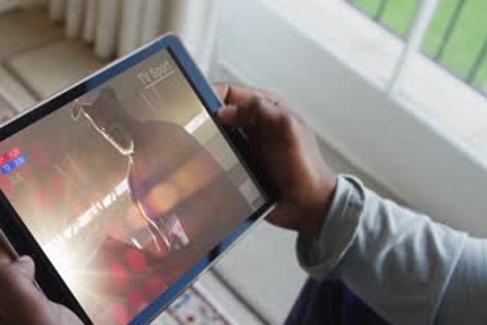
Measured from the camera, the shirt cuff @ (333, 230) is 76.6 cm away.
